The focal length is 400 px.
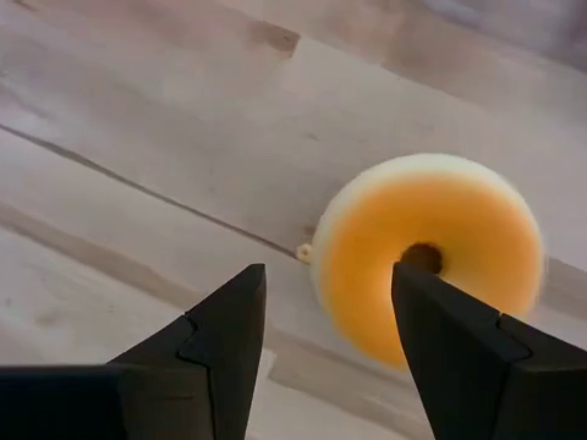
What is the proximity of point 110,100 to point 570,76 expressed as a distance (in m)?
0.193

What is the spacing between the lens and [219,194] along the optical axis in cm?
17.6

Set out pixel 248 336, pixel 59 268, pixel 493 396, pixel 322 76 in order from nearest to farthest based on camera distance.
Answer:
pixel 493 396, pixel 248 336, pixel 322 76, pixel 59 268

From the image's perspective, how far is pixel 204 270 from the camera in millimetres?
181

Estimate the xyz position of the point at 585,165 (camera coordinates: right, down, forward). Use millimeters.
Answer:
(118, -22, 156)

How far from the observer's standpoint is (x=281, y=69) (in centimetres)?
16.6

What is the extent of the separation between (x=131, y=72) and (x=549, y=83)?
0.175 meters

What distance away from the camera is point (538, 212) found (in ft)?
0.527

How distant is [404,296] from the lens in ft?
0.310

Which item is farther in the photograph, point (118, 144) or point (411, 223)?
point (118, 144)

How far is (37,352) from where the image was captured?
0.196 meters

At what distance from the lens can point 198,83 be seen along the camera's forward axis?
0.562 ft

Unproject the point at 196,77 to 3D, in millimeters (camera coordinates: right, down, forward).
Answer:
(-42, -62, 171)

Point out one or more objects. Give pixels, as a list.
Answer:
- orange ring doughnut (431, 257)

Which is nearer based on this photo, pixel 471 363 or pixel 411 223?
pixel 471 363

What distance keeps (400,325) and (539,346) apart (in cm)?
3.9

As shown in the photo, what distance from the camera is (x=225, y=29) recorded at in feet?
0.548

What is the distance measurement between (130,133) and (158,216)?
3.9 centimetres
